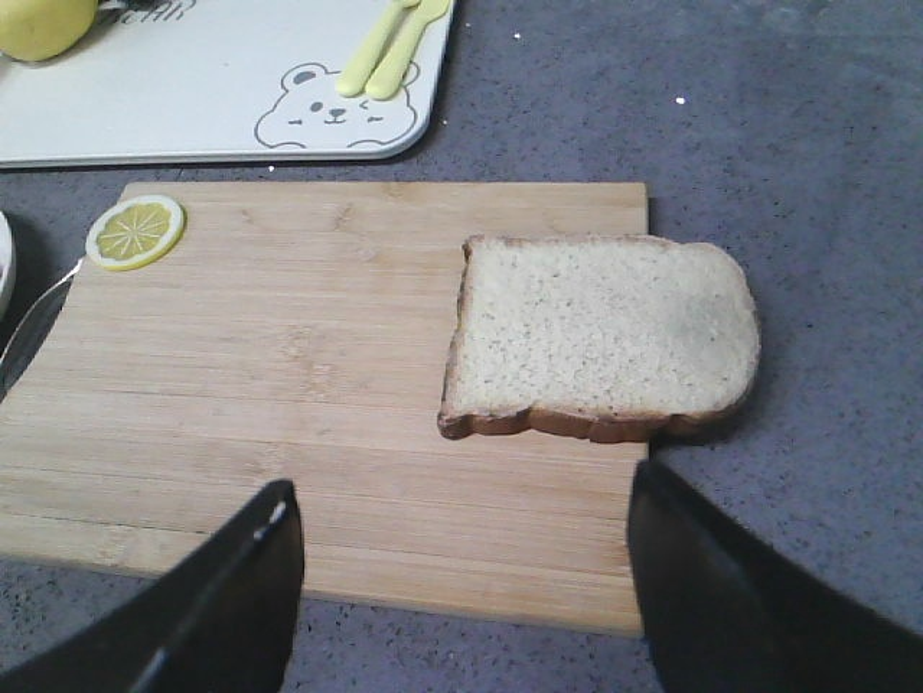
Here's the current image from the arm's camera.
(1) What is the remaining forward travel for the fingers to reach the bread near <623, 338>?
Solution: Looks like 205 mm.
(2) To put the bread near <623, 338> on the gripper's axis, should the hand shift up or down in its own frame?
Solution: Move down.
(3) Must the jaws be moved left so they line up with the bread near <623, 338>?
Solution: Nope.
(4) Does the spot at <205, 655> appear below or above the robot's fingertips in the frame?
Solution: In the frame, the spot at <205, 655> is below the robot's fingertips.
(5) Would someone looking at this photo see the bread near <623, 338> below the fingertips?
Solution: Nope.
